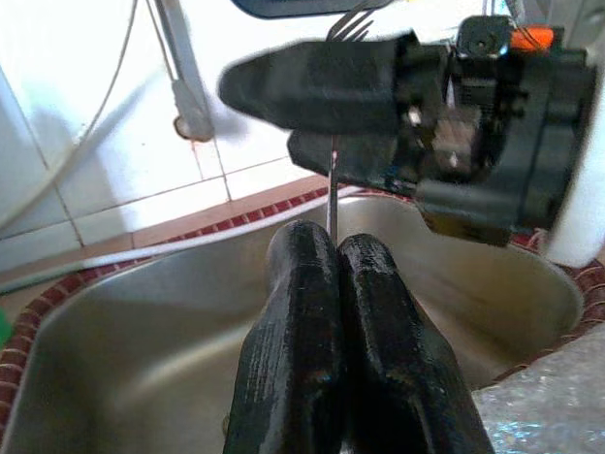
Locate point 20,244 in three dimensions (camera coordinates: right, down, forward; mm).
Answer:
(-318, 20, 438)

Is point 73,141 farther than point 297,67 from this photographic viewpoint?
Yes

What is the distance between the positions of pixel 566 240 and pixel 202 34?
0.463 meters

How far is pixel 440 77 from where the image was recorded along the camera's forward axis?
0.343ft

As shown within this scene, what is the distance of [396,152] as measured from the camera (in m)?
0.127

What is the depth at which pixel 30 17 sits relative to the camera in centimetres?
38.6

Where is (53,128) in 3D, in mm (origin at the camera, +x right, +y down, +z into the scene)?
(-269, -106, 420)

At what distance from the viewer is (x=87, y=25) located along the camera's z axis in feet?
1.334

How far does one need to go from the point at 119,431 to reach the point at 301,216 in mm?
293

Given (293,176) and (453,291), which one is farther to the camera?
(293,176)

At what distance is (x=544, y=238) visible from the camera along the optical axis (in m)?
0.109

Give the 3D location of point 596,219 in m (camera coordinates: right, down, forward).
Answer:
(0.071, -0.002, 0.094)

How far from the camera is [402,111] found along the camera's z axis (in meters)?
0.110

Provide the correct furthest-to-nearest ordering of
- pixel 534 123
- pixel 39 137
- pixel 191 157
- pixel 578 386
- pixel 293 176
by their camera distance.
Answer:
pixel 293 176
pixel 191 157
pixel 39 137
pixel 578 386
pixel 534 123

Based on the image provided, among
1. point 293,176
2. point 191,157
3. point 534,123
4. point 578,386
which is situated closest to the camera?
point 534,123

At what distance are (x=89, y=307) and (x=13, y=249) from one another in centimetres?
13.3

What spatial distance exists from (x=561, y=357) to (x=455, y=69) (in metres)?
0.153

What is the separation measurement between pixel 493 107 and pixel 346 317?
7.7 cm

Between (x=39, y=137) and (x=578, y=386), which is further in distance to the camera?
(x=39, y=137)

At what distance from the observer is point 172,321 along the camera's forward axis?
449mm

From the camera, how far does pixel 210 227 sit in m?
0.462

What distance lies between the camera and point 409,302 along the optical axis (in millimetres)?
70

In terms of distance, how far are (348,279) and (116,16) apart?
0.460 meters
